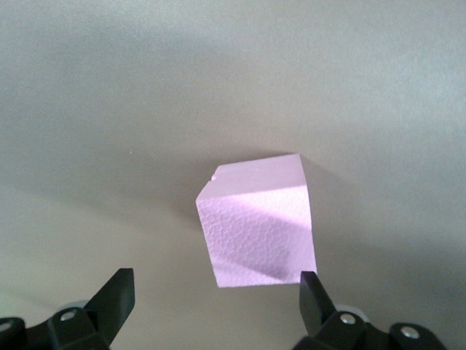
- left/right shift for the pink block: 1.9 cm right
- Vertical TCP aim correction toward the pink block (wrist cam): up
